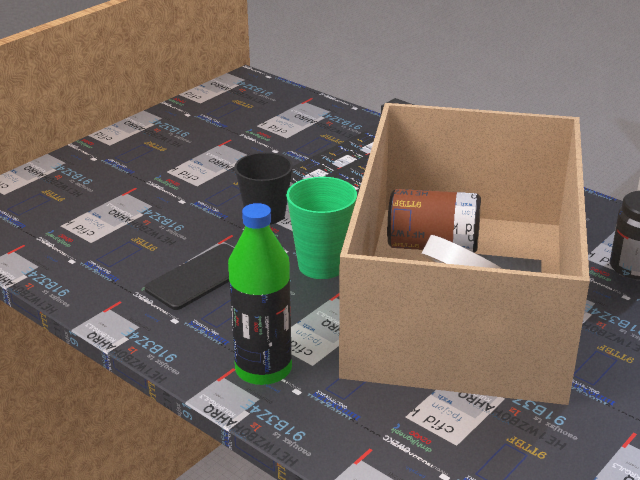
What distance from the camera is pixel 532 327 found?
1.106 m

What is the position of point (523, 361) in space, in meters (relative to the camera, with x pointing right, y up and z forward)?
(0.223, -0.133, 1.133)

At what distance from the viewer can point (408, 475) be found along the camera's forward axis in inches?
42.00

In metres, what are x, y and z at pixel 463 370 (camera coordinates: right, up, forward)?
(0.160, -0.146, 1.155)

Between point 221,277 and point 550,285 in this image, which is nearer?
point 550,285

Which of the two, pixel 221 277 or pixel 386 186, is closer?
pixel 221 277

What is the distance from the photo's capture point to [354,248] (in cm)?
116.6

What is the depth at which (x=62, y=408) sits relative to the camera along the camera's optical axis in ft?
6.204

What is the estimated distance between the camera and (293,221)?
1323mm

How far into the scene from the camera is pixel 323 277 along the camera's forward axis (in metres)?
1.357

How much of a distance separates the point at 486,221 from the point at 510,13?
10.778 feet

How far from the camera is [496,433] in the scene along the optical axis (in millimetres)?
1117

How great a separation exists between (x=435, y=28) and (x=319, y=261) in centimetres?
324.5

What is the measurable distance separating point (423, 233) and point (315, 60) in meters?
2.969

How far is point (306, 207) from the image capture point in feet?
4.501

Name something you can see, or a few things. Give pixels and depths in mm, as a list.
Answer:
- phone (192, 278): 1348 mm

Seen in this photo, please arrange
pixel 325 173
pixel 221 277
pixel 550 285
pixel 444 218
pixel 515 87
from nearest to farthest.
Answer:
pixel 550 285
pixel 444 218
pixel 221 277
pixel 325 173
pixel 515 87

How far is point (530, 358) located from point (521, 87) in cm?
292.0
